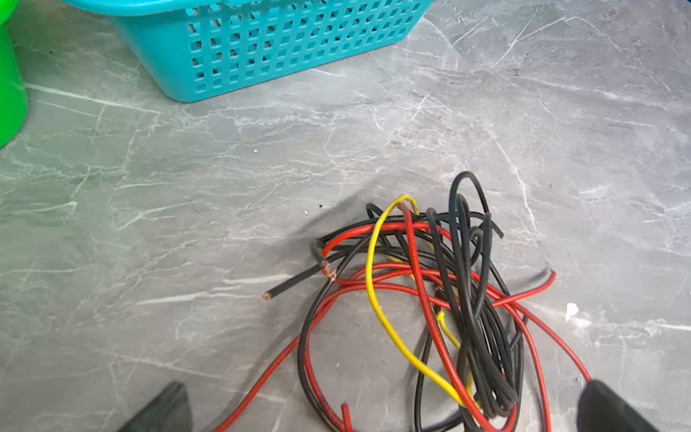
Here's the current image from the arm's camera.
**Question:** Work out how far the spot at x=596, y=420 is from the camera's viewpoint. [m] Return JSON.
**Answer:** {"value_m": 0.089}

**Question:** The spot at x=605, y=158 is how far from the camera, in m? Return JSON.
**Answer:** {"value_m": 0.306}

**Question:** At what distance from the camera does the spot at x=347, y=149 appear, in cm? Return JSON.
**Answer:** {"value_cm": 27.3}

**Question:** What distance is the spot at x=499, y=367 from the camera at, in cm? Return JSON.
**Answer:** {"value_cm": 20.3}

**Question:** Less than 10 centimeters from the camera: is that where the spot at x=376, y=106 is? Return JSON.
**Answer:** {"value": false}

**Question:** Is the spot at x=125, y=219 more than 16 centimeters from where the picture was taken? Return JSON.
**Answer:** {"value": true}

